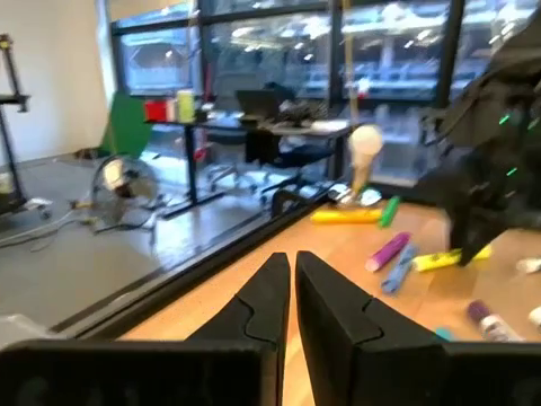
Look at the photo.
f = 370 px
- Distance of the point at column 422, row 65 from the lens? Use m. No need to be exact. Answer in a sentence.
- From the lens, the point at column 422, row 65 is about 3.3 m away.
- What is the true 3D distance from the point at column 238, row 187 to the point at column 53, row 59? Use m. No need to be exact. Answer in a sentence.
- The point at column 238, row 187 and the point at column 53, row 59 sit about 2.8 m from each other.
- Are the camera and the point at column 54, row 203 less than 2.3 m apart? Return a boolean.
- False
- Find the distance between the point at column 53, row 59 and the camera. Use m. No need to be exact. Answer in a sentence.
- The estimated depth of the point at column 53, row 59 from the camera is 4.3 m.
- Which sits closer to the camera, the point at column 480, row 28 or the point at column 537, row 24, in this frame? Answer in a sentence.
- For the point at column 480, row 28 versus the point at column 537, row 24, closer to the camera is the point at column 537, row 24.
- Distance of the point at column 51, row 202 from the lens? Use m. No need to be exact. Answer in a sentence.
- Measured from the camera, the point at column 51, row 202 is 3.4 m away.
- What's the depth of the point at column 238, row 187 in this frame? Use m. No need to be exact. Answer in a sentence.
- From the viewpoint of this photo, the point at column 238, row 187 is 3.9 m away.
